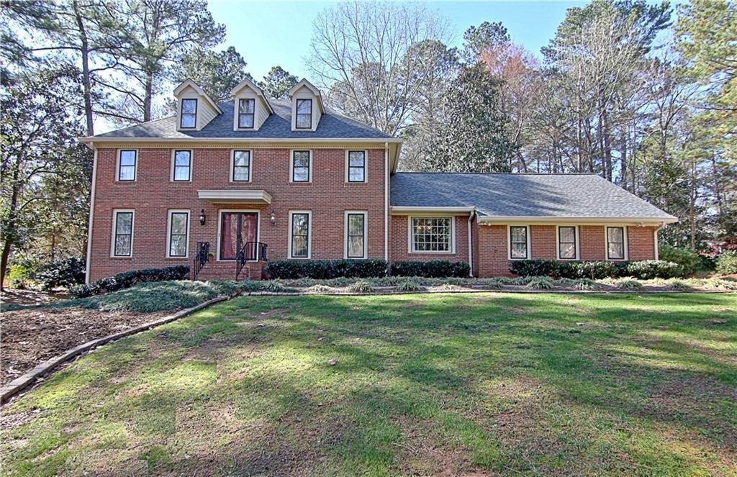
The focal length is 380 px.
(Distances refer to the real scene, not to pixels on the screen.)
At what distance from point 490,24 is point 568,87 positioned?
8.62 meters

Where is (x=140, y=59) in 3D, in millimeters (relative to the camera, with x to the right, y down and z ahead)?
(-12214, -9609, 20391)

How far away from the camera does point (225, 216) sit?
14.2 m

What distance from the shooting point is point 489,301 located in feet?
25.2

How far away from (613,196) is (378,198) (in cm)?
977

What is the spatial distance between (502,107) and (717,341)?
2481cm

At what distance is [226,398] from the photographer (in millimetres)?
3418

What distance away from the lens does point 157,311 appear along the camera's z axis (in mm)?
7047

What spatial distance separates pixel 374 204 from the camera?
46.4 feet

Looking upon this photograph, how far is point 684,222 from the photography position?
21.8m

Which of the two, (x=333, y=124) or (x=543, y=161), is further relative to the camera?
(x=543, y=161)

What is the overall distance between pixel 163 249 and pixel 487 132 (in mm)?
19105

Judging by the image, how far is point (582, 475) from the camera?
2273mm

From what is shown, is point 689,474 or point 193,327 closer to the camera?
point 689,474

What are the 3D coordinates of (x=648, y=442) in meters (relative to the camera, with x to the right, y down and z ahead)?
(1.91, 1.39, 2.59)

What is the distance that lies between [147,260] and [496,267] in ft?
41.8

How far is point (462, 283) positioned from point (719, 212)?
20.4 metres

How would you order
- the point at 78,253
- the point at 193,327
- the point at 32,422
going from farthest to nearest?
the point at 78,253 → the point at 193,327 → the point at 32,422

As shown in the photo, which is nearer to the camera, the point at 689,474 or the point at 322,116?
the point at 689,474

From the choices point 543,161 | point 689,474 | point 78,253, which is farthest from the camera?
point 543,161

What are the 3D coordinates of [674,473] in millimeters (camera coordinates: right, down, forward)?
(1833, 1408, 2281)

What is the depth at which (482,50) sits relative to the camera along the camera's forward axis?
28516mm

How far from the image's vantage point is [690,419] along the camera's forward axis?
2.88m
